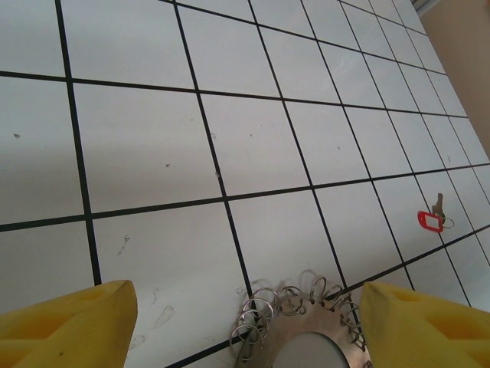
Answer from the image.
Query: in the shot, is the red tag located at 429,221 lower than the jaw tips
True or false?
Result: False.
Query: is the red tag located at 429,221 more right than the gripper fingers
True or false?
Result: true
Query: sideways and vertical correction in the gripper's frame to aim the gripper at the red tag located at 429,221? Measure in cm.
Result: Right 23.7 centimetres, down 14.1 centimetres.
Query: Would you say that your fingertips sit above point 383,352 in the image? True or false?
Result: True.
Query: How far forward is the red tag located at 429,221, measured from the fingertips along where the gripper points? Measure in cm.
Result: About 25.8 centimetres.
